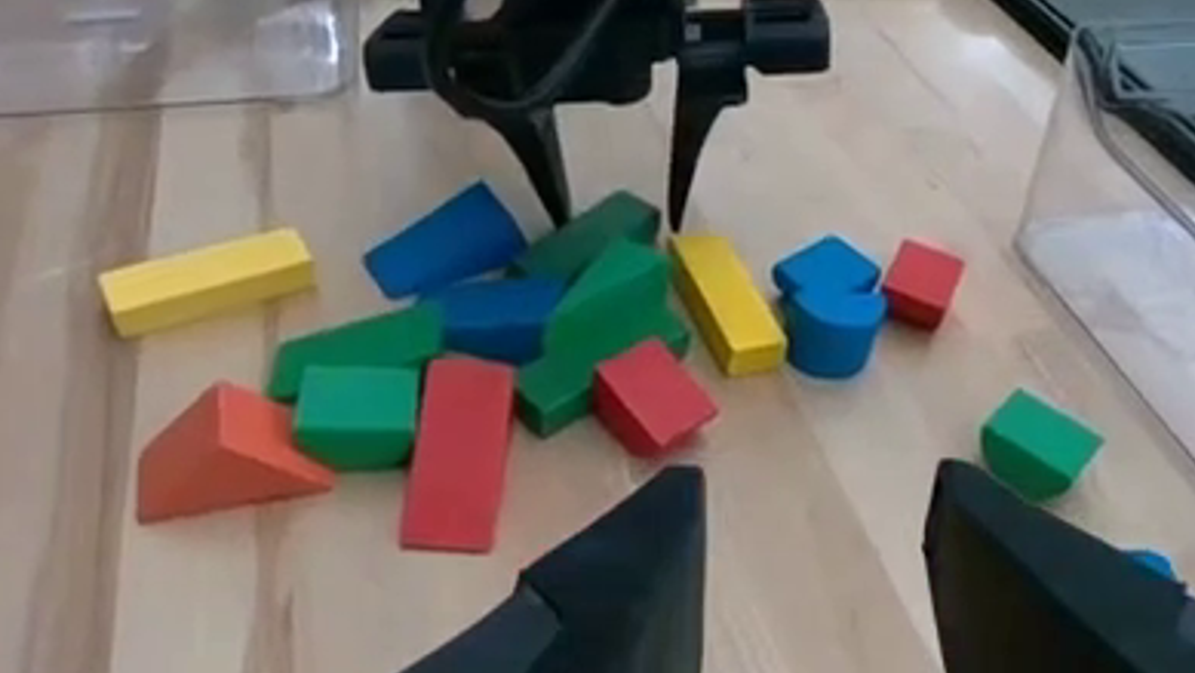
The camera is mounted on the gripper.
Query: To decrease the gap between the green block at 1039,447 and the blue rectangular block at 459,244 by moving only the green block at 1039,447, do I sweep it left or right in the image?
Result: Left
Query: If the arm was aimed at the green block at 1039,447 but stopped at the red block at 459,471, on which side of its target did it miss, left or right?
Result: Left
